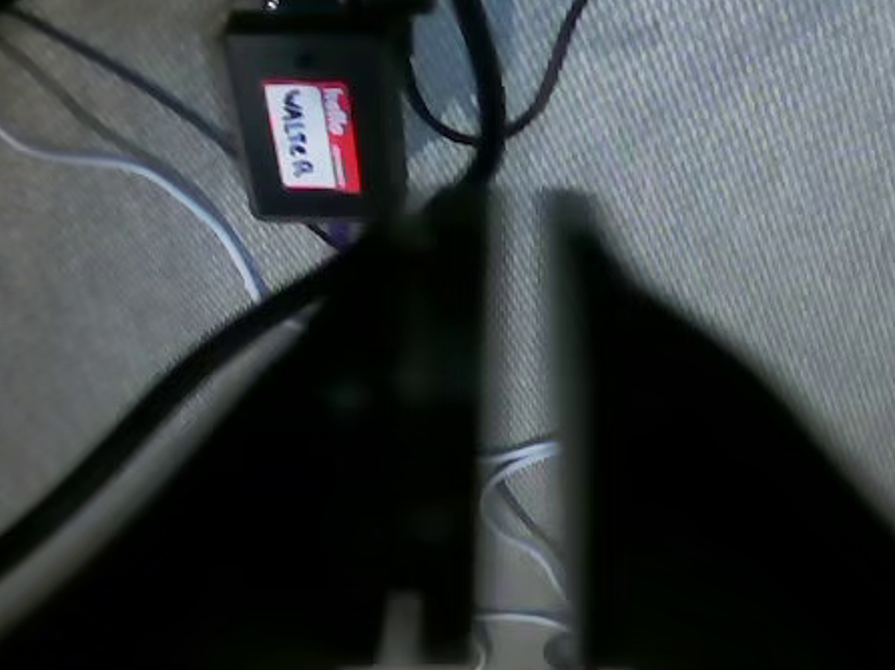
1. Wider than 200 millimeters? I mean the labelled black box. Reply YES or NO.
NO
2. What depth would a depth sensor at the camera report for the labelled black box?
The range from the camera to the labelled black box is 683 millimeters.
